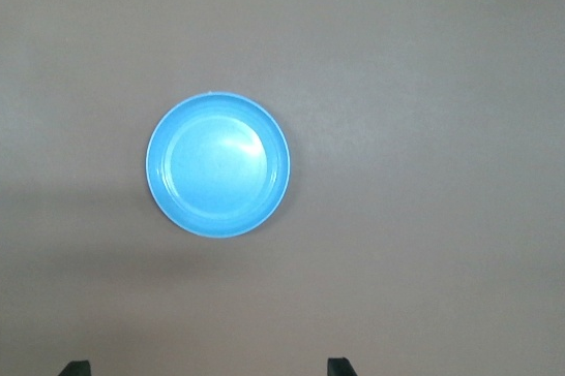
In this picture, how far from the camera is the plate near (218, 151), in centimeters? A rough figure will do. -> 56
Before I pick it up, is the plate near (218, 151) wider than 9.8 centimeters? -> yes
